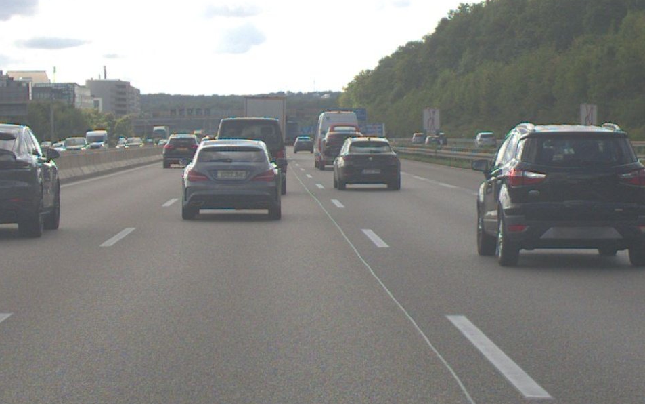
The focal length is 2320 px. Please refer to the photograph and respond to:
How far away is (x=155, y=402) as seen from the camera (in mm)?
13096

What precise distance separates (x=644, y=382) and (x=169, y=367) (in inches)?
121

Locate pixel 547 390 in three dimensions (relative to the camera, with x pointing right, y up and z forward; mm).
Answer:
(1342, -1115, 13832)

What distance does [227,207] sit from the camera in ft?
130

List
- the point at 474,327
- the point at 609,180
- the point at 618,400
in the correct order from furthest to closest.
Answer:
the point at 609,180 → the point at 474,327 → the point at 618,400

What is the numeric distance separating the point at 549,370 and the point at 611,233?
401 inches

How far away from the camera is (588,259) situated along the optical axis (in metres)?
27.6

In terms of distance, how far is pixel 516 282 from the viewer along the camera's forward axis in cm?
2350

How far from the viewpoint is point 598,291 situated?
22354mm

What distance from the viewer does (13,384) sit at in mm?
13924

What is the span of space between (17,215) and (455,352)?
53.1ft

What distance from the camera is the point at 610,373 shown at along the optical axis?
14.8 m

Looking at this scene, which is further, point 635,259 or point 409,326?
point 635,259

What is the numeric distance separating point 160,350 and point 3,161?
1571 cm

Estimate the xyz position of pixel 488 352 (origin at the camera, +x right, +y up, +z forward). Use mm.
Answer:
(1136, -1028, 15957)

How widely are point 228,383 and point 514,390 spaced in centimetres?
176

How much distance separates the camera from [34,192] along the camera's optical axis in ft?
104

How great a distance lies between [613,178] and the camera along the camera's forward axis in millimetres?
25017

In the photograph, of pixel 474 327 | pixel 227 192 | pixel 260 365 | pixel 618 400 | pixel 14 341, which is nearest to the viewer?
pixel 618 400

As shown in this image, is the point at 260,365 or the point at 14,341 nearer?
the point at 260,365

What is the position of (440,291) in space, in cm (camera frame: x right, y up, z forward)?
(113, -85, 2234)

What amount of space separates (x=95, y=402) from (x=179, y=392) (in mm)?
731

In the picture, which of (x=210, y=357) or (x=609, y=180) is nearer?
(x=210, y=357)
